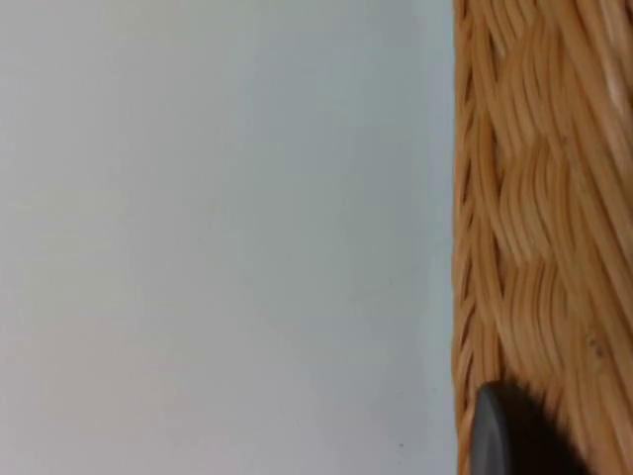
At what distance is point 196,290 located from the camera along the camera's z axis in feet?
0.875

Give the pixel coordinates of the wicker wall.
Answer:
[543,198]

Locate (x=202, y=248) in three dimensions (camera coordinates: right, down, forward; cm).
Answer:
(-5.3, 0.0, 27.1)

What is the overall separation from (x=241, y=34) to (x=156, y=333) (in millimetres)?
145

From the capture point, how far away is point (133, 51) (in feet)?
0.902

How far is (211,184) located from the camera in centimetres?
27.8

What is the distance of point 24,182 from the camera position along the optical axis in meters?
0.247

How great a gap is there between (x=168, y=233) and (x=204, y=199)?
2.3cm

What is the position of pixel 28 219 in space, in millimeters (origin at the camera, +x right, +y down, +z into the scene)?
(-117, -12, 245)

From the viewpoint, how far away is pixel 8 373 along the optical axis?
9.13 inches

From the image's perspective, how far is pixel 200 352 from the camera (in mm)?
263

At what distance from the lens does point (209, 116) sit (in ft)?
0.930

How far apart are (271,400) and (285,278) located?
0.055 metres

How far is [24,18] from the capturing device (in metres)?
0.258

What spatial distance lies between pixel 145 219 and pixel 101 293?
3.7 cm
